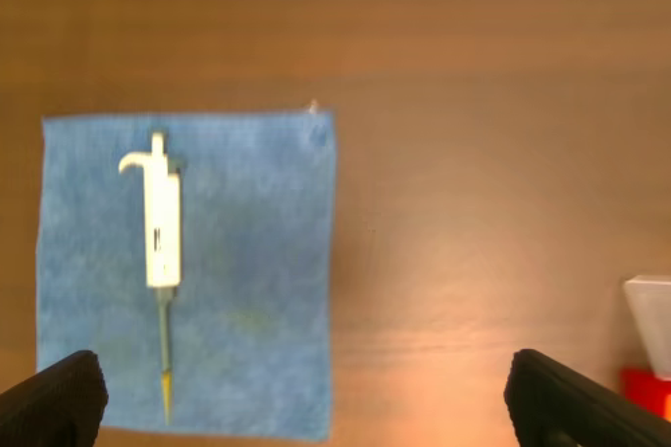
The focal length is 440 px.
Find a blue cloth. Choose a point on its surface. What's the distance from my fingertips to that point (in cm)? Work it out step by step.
Where the fingertips would meet: at (295, 379), depth ≈ 9.6 cm
Blue cloth: at (251, 324), depth ≈ 40.0 cm
Ahead = object depth - fingertip depth = 40.0 - 9.6 = 30.4 cm
Right of the fingertips ≈ -3.9 cm
Down from the fingertips ≈ 6.2 cm
Straight-line distance = √(ahead² + right² + down²) = √(30.4² + (-3.9)² + 6.2²) = 31.3 cm
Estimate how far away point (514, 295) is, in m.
0.383
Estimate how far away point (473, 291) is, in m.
0.387
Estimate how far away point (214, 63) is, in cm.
40.7
